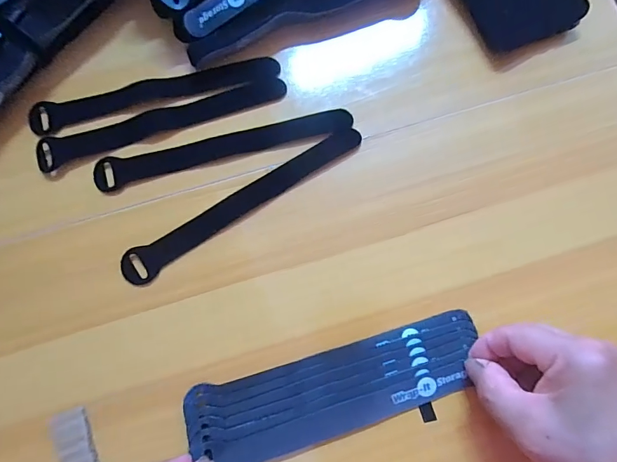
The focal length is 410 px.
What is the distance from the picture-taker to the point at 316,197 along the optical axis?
0.300m

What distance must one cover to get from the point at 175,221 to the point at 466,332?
0.221 meters

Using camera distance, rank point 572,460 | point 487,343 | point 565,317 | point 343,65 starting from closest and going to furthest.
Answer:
point 572,460 → point 487,343 → point 565,317 → point 343,65

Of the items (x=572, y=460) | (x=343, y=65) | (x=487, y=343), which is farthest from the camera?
(x=343, y=65)

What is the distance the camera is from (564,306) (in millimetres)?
295

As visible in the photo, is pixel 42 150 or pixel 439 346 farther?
pixel 42 150

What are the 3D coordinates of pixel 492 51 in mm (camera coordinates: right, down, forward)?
(146, -143, 320)

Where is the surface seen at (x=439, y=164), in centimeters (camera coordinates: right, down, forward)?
(10.1, -5.2, 31.1)

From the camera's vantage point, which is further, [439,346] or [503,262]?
[503,262]

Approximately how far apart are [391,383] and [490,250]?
0.125 meters

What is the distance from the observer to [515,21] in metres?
0.320

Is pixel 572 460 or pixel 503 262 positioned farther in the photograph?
pixel 503 262

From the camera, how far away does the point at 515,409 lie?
221 millimetres

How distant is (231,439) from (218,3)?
0.308 metres

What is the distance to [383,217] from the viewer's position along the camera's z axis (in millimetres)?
306

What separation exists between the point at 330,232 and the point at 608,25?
282 millimetres

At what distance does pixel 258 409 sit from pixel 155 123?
224mm

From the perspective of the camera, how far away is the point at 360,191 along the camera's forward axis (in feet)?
1.004

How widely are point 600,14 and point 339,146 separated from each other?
23.9 cm

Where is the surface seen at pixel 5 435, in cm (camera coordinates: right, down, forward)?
(-22.8, 15.5, 31.5)

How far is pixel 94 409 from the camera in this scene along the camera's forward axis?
1.004 ft

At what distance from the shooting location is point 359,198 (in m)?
0.305

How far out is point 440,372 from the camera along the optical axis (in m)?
0.268
